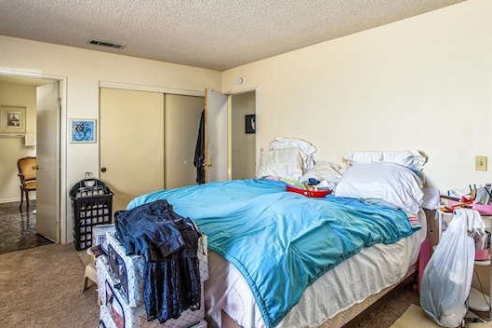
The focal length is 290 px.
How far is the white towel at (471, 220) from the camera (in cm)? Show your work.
Opposite edges: (460, 208), (483, 232)
Real size ≈ 21.3 cm
Size in pixels = sqrt((483 - 460)^2 + (232 - 208)^2) = 33 px
Distance from the camera = focal length * real size / size in pixels = 290 * 21.3 / 33 = 187.2 cm
